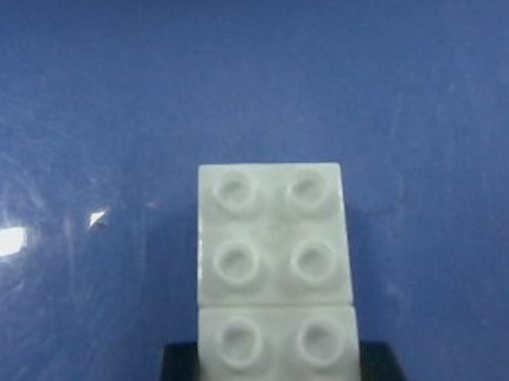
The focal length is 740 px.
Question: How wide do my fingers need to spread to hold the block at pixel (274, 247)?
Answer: It's about 3.2cm across.

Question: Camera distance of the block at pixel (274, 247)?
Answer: 15.5cm or so.

